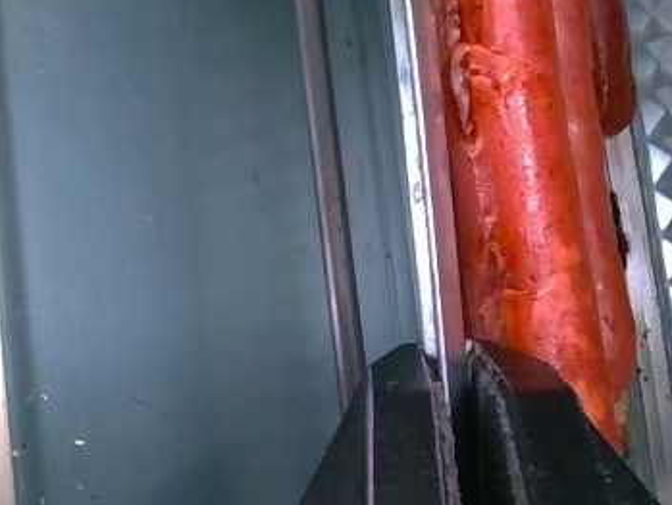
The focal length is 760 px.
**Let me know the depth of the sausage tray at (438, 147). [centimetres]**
10.4 cm, roughly.

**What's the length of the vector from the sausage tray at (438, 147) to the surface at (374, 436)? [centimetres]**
Around 4.5 cm.

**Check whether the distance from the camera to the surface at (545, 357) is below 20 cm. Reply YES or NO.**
YES

